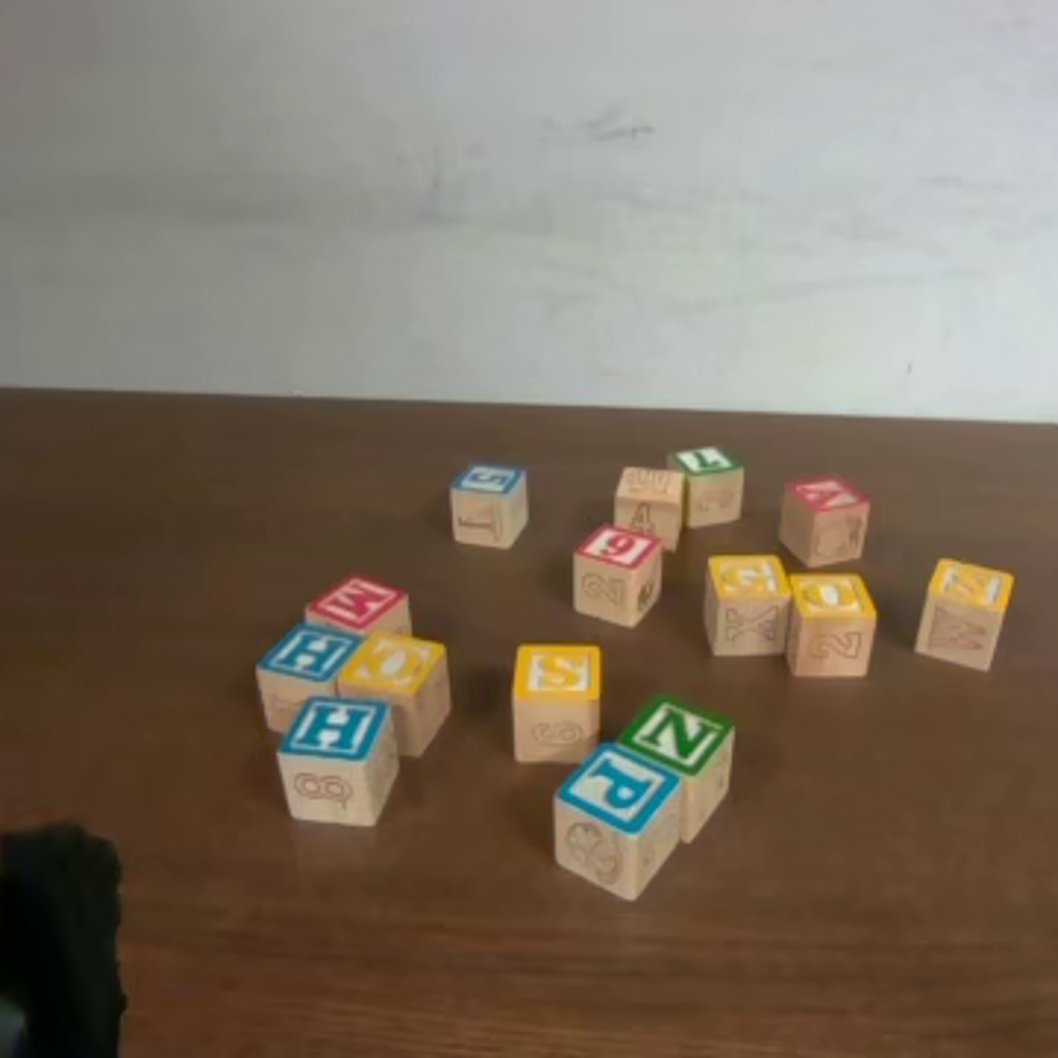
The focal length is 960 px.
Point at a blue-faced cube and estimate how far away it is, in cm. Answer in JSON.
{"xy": [339, 765], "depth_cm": 30.4}
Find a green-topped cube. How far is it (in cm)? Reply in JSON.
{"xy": [680, 736], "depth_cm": 31.1}
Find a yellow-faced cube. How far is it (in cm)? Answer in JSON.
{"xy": [968, 598], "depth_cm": 38.5}
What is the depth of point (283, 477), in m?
0.541
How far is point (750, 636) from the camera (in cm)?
39.3
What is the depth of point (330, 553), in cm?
47.1
